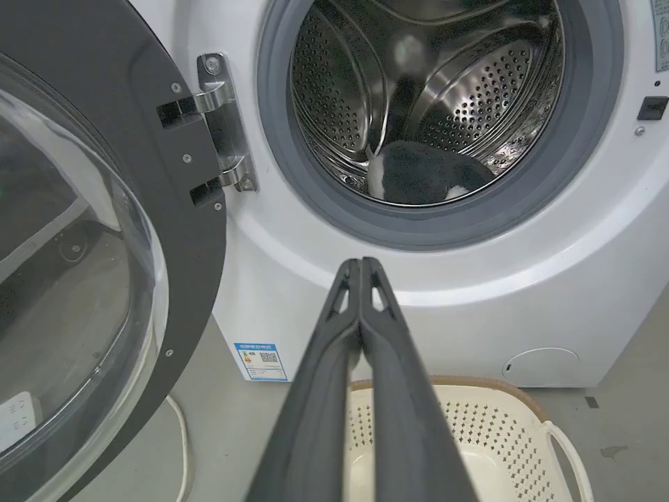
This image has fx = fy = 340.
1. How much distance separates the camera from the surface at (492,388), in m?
0.443
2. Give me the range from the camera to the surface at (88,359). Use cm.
31.2
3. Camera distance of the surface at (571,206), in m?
0.360
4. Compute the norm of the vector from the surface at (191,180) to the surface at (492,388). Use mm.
440
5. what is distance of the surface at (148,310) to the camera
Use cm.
26.5
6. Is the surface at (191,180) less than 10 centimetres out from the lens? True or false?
False
